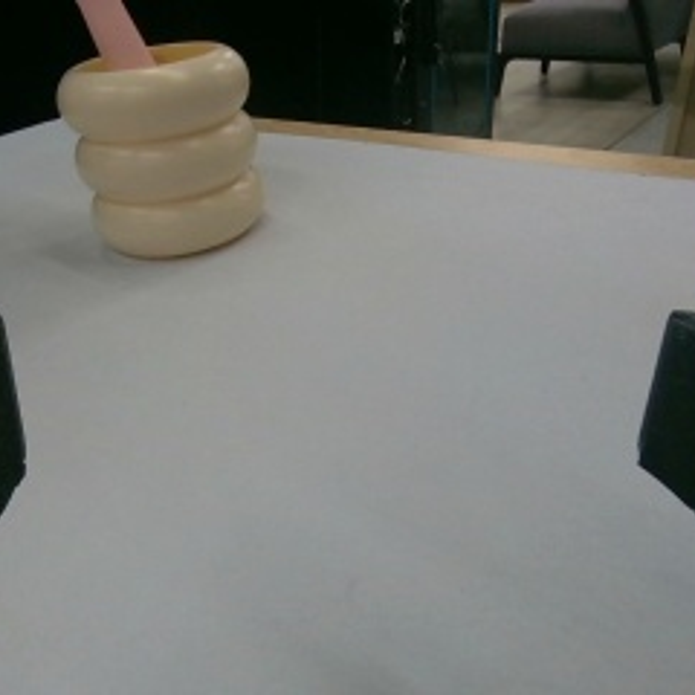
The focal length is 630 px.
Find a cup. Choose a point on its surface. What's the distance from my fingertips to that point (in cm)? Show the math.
Where the fingertips would meet: pixel (335, 384), depth ≈ 11.2 cm
Cup: pixel (160, 123), depth ≈ 31.3 cm
Forward = object depth − fingertip depth = 31.3 − 11.2 = 20.1 cm
Right of the fingertips ≈ -7.1 cm
Down from the fingertips ≈ -11.8 cm
Total distance = √(forward² + right² + down²) = √(20.1² + (-7.1)² + (-11.8)²) = 24.4 cm
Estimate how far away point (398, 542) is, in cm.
17.5
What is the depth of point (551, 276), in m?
0.289
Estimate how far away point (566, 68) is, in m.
3.808
